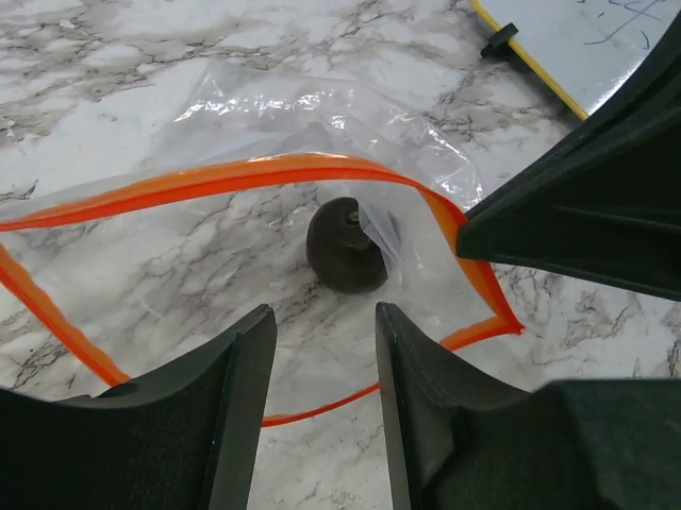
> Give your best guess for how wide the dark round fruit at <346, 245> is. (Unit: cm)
It's about 4.4 centimeters across.
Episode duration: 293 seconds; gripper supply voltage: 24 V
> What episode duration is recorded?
The recorded episode duration is 293 seconds.
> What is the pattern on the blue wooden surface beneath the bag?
The surface is not blue wood; it is white with grey, marble-like veining.
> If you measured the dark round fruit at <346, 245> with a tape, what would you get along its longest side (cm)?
Probably 6.4 centimeters.
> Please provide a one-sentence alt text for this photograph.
Dark gripper fingers surround the open mouth of a clear plastic bag holding a dark, rounded object.
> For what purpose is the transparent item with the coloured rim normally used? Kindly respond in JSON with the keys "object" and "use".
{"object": "clear plastic bag", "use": "storing and carrying items such as food"}
